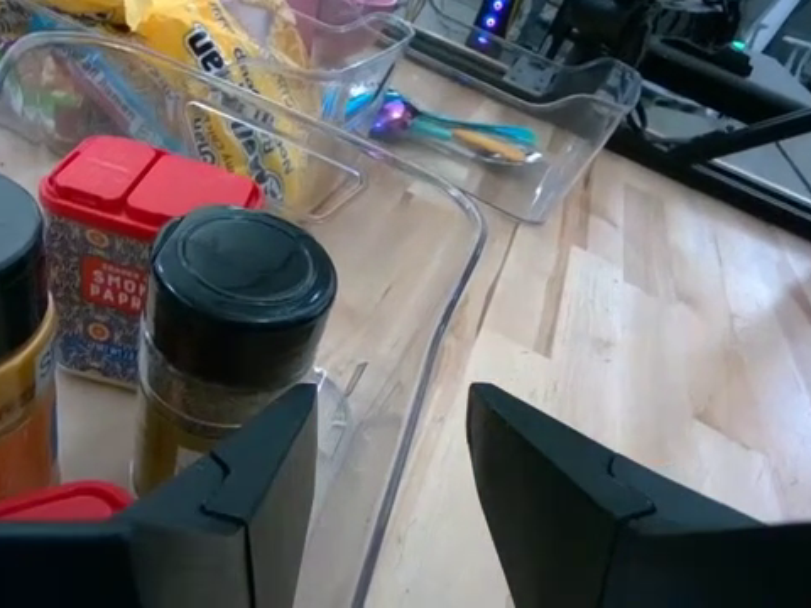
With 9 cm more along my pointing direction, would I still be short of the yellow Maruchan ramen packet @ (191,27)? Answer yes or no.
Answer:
Yes
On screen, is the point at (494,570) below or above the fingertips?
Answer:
Below
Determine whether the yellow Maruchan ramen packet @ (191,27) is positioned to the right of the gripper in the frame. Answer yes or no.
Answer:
No
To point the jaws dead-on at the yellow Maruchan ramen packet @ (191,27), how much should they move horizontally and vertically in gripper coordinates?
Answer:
8.6 cm left / 9.3 cm up
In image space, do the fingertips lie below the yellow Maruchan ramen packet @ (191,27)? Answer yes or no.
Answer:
Yes
